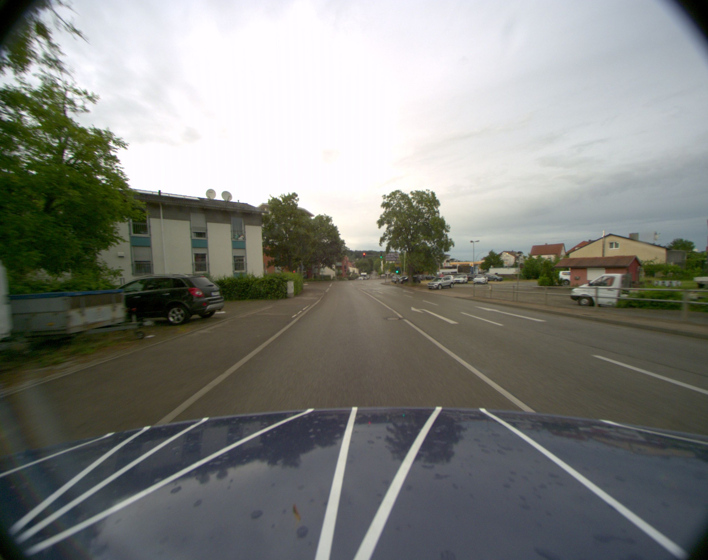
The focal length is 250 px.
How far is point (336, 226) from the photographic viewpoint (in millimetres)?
57477

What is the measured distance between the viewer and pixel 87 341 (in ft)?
22.0

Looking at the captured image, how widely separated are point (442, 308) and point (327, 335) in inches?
308

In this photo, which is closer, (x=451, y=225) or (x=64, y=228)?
(x=64, y=228)

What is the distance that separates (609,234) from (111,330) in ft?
214

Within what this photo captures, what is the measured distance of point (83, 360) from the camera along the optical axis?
501 cm

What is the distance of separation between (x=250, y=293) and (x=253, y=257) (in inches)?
245

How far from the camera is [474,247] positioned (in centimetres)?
4804

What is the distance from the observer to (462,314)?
1085cm

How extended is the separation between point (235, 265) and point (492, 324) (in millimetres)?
21114

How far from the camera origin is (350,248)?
6175 centimetres

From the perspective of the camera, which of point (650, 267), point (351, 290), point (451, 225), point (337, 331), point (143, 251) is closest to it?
point (337, 331)

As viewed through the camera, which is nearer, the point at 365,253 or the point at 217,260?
the point at 217,260

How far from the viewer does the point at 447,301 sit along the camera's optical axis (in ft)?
55.4

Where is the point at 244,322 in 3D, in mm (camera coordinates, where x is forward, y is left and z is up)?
(9216, 4116, -1465)

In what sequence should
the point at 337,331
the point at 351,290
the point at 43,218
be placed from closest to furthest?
the point at 337,331
the point at 43,218
the point at 351,290

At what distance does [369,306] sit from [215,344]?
30.2 ft

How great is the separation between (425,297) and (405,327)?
1367 cm

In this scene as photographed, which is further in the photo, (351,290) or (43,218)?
(351,290)

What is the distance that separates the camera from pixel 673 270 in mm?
37348

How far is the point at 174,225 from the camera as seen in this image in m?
19.4

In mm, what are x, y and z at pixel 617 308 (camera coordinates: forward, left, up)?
(12922, -13653, -1348)

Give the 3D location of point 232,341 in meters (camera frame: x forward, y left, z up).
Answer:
(6.62, 3.27, -1.56)
